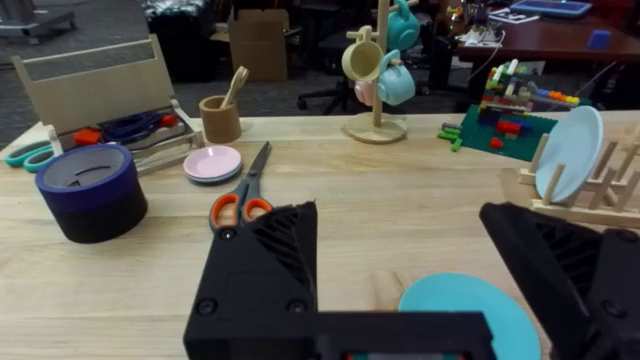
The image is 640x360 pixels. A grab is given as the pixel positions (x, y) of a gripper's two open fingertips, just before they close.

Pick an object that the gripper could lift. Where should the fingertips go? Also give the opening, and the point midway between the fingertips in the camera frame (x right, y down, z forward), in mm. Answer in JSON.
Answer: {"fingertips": [[181, 175], [245, 163]], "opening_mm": 90, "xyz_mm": [-147, -20, 521]}

